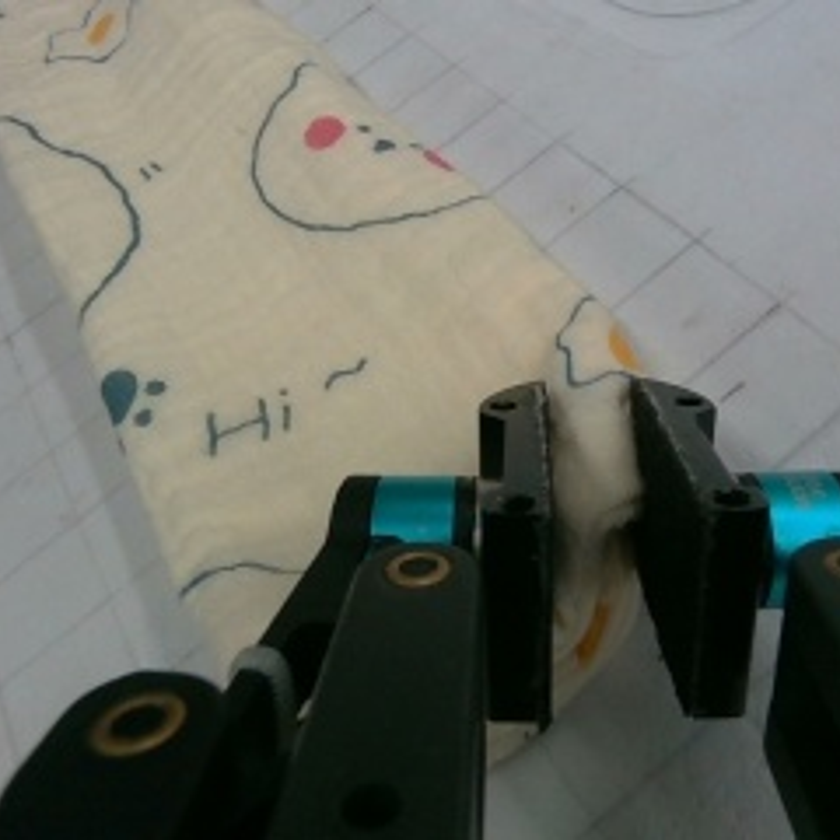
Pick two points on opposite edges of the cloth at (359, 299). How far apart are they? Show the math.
Physical size ≈ 7.3 cm
Opposite edges: (111, 410), (517, 229)
Size in the image = √((517 − 111)² + (410 − 229)²) = 445 px
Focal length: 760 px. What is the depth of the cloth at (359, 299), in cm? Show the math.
Distance from the camera = focal length × physical size ÷ size in the image = 760 × 7.3 ÷ 445 = 12.5 cm
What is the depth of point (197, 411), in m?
0.119
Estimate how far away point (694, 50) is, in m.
0.153
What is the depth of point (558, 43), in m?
0.165
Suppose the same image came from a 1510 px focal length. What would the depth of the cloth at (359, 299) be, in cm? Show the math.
Distance from the camera = focal length × physical size ÷ size in the image = 1510 × 7.3 ÷ 445 = 24.8 cm
